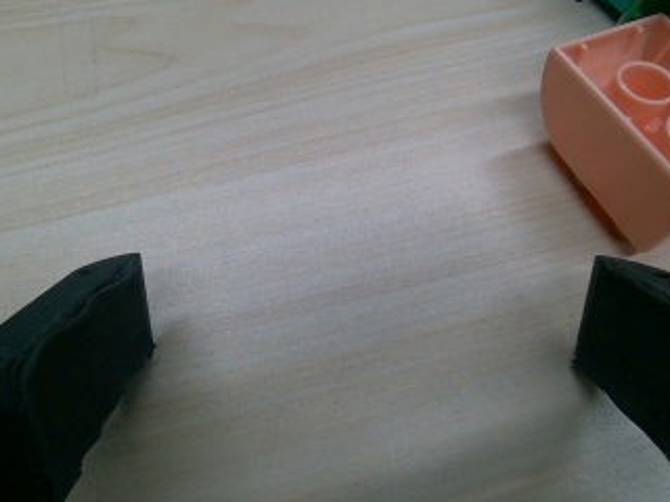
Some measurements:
1. Range to the peach block seen at 650,126? Tell me briefly.
Close to 10.1 cm.
2. Estimate the camera's range to the spot at 317,216. Tell me briefly.
About 11.2 cm from the camera.
3. Find the depth of the spot at 172,375. Answer in a sentence.
Its depth is about 9.5 cm.
4. Find the depth of the spot at 235,450. Answer in a sentence.
The depth is 8.8 cm.
5. Give the depth of the spot at 384,411 relative to the camera. Tell me briefly.
9.2 cm.
6. How far does the spot at 369,454 lie from the point of view of this shot? Tell me briefly.
8.9 cm from the camera.
